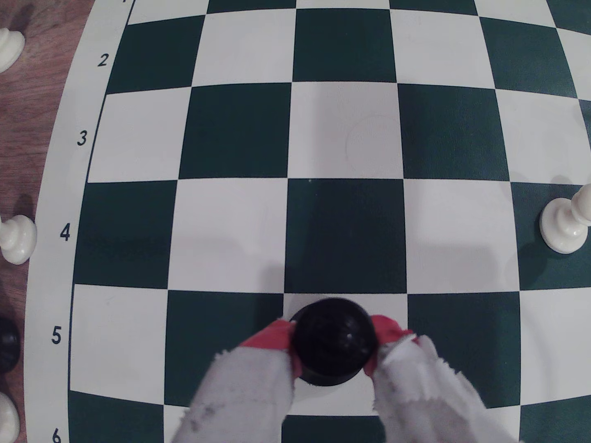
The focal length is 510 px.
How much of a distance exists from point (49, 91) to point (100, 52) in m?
0.03

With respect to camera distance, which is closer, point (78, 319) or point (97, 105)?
point (78, 319)

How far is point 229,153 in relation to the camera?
0.16 metres

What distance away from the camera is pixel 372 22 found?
0.581 ft

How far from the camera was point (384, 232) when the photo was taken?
152 mm

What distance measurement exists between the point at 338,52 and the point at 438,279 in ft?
0.29

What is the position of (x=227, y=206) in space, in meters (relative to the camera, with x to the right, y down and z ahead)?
(-0.021, -0.005, 0.159)

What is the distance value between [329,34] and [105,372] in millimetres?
142

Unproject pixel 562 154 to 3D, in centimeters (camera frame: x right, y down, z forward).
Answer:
(9.3, -2.4, 15.5)

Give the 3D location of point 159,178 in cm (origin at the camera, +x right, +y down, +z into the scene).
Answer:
(-4.6, -1.4, 16.4)

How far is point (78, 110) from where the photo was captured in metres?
0.18

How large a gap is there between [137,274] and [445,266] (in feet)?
0.31

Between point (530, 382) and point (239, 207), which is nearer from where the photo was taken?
point (530, 382)

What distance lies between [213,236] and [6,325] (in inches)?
3.39

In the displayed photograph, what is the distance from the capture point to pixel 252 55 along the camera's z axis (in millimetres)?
176

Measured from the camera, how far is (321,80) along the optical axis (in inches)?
6.71

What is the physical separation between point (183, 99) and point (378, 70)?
0.07 metres

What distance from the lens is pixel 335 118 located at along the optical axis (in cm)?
16.5

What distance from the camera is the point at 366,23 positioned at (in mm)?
177

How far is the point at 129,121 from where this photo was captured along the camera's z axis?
0.566 feet

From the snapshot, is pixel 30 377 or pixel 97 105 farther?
pixel 97 105
